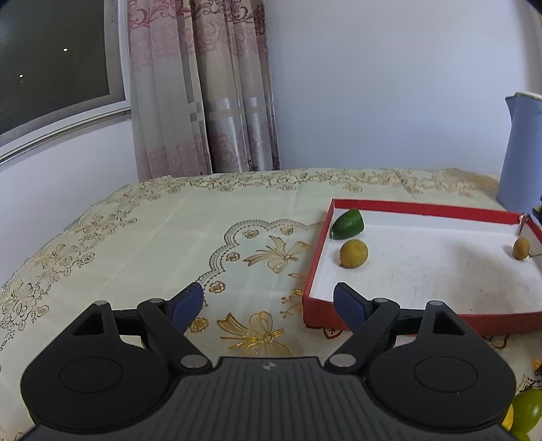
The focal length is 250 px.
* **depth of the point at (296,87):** 1.083 m
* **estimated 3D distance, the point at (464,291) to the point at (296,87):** 1.149 m
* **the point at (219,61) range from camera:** 0.713 m
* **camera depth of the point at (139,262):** 0.303 m
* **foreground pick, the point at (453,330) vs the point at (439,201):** The point at (453,330)
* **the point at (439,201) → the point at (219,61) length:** 0.771 m
